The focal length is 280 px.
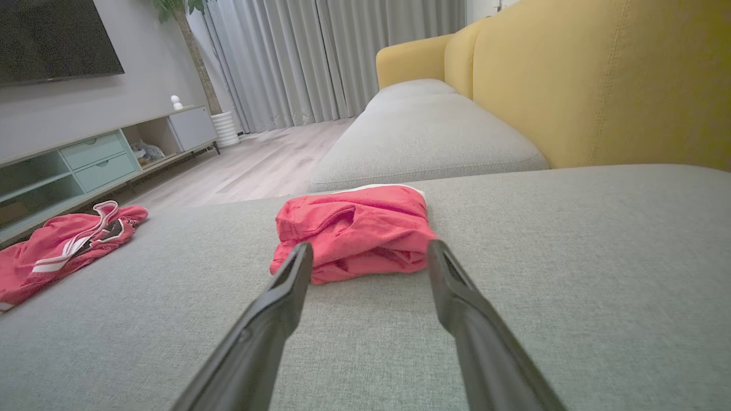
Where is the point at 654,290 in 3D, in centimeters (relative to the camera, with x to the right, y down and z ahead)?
(20.7, 4.4, 19.4)

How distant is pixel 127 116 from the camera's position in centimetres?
234.9

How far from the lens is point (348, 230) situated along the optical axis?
8.94 inches

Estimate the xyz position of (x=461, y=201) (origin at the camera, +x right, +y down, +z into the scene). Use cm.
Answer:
(11.7, -3.4, 34.8)

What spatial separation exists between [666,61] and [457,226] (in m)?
0.461

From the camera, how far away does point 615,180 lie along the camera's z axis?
0.345 metres

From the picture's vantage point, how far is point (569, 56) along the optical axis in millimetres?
525

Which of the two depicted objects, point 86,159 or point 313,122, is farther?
point 313,122

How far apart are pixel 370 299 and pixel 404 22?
375.6cm

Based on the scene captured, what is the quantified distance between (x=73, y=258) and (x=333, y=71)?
3.640m

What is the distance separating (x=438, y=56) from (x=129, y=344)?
2854mm

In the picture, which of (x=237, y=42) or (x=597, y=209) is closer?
(x=597, y=209)

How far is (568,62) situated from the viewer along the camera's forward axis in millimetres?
533

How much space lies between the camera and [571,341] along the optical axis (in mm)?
176

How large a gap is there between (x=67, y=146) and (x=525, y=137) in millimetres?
2430

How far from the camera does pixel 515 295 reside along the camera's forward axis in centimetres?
21.1

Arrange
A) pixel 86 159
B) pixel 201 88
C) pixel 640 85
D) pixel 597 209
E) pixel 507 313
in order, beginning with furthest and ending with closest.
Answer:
pixel 201 88, pixel 86 159, pixel 640 85, pixel 597 209, pixel 507 313

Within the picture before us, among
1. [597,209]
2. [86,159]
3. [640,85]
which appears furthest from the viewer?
[86,159]

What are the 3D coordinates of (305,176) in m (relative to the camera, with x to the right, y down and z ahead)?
(-0.397, -0.346, 1.849)

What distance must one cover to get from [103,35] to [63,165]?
48.94 inches

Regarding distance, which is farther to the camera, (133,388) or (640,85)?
(640,85)

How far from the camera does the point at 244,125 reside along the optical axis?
12.761 ft

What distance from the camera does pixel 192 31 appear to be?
3095 mm
